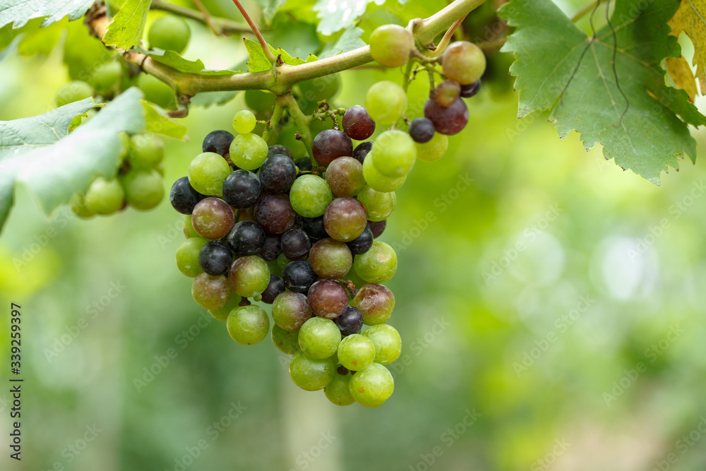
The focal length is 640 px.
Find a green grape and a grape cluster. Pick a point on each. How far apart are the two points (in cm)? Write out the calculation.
Green grape: at (311, 371), depth ≈ 25.4 cm
Grape cluster: at (295, 253), depth ≈ 25.4 cm
Difference across the image ≈ 4.7 cm
Depth difference = 25.4 - 25.4 = 0.0 cm
Total distance = √(difference across the image² + depth difference²) = √(4.7² + 0.0²) = 4.7 cm
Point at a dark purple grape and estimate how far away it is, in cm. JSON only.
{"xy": [447, 116], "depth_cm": 22.3}
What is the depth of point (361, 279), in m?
0.273
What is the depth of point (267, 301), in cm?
27.0
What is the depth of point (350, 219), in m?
0.240
